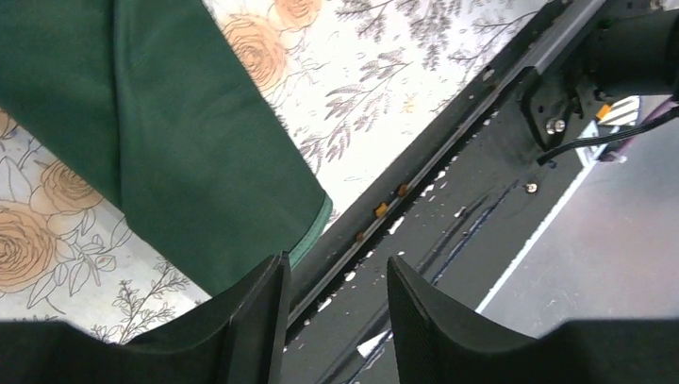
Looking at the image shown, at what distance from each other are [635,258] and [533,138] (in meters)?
0.25

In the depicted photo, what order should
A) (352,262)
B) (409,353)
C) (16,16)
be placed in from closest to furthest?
(409,353) < (16,16) < (352,262)

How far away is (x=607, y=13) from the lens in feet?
1.14

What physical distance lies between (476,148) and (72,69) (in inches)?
10.19

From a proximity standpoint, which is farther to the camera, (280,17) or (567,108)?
(567,108)

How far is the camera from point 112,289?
8.01 inches

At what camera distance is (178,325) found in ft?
0.27

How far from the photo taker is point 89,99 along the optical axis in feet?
0.57

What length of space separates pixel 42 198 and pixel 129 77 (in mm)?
70

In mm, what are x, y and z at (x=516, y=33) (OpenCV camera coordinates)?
(135, -121, 313)

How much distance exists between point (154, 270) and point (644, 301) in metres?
0.57

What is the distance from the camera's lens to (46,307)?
0.625 feet

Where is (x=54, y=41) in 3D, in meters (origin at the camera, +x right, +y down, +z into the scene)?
(-0.119, -0.063, 0.170)

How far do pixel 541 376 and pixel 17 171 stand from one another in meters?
0.22

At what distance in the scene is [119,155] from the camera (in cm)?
18.0

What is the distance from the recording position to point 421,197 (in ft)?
0.96

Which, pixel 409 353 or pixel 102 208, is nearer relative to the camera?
pixel 409 353

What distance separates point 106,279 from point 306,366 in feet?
0.45

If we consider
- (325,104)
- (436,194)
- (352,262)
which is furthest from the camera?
(436,194)

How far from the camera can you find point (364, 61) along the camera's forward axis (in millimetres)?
253

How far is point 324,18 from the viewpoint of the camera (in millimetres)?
236

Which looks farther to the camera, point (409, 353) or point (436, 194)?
point (436, 194)

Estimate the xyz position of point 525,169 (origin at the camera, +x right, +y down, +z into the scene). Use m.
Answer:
(0.156, -0.019, 0.338)
